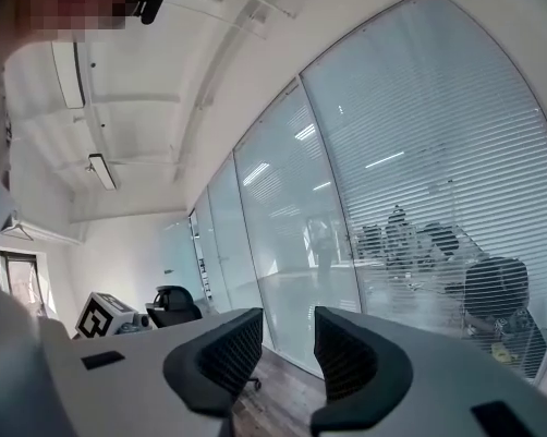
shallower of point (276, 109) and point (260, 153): Point (276, 109).
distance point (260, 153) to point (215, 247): 186.6 cm.
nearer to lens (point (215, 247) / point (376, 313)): Point (376, 313).
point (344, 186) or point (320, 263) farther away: Point (320, 263).
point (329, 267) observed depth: 96.8 cm.
